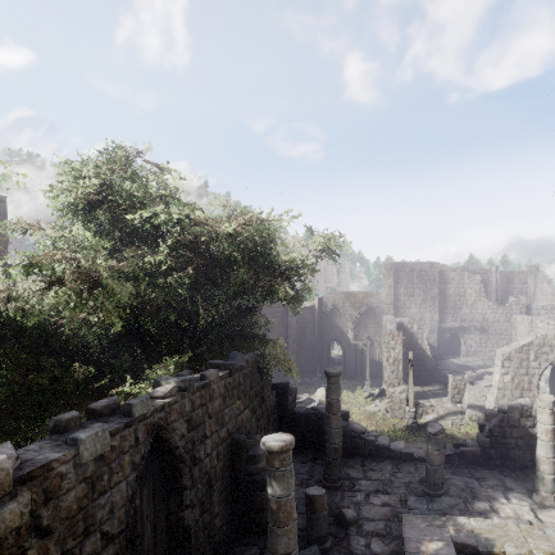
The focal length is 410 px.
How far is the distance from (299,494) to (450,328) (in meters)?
36.4

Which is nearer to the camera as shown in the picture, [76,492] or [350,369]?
[76,492]

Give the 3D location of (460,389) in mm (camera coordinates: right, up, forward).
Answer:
(14116, -8616, 30105)

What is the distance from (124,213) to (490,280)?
51.8 meters

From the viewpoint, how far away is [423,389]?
3492 cm

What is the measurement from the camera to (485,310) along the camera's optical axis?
44.0 meters

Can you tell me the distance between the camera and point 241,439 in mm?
11600

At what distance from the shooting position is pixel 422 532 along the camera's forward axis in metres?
10.7

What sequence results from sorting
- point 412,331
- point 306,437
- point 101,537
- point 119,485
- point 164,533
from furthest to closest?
point 412,331 > point 306,437 > point 164,533 > point 119,485 > point 101,537

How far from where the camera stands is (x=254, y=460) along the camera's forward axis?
39.0 feet

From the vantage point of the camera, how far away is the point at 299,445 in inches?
673

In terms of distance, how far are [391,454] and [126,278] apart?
1215cm

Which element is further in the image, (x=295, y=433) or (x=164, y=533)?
(x=295, y=433)

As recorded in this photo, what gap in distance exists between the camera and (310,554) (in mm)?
10136

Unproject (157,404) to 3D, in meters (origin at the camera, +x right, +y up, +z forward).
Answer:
(-2.32, -2.52, 8.42)

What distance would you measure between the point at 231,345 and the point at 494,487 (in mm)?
10207

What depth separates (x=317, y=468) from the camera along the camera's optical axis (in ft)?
50.9

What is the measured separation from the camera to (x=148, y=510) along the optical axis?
27.5 ft

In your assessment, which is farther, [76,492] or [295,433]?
[295,433]

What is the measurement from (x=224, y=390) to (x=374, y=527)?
5904 millimetres

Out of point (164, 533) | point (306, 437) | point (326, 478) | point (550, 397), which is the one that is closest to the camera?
point (164, 533)

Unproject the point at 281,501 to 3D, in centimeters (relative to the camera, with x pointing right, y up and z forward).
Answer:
(11, -401, 737)

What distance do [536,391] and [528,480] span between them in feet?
44.7
